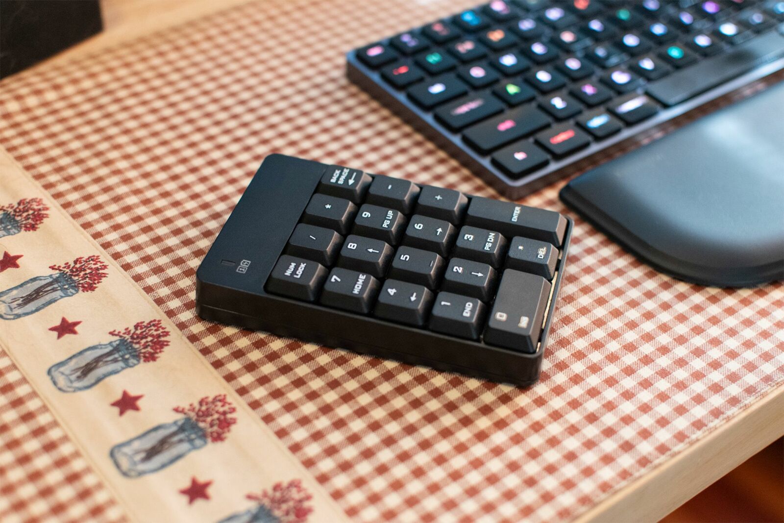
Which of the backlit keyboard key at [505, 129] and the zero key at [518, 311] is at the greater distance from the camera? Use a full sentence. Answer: Comparing how far the backlit keyboard key at [505, 129] and the zero key at [518, 311] are from the camera, the farther is the backlit keyboard key.
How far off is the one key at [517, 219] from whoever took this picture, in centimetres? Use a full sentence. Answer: Measured from the camera, the one key at [517, 219] is 43.3 centimetres away.
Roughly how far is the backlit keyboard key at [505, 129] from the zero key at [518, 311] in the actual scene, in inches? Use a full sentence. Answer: Taking depth into account, the backlit keyboard key at [505, 129] and the zero key at [518, 311] are 4.5 inches apart.
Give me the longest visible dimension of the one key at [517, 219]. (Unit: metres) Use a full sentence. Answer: The object referred to as the one key at [517, 219] is roughly 0.035 metres long.
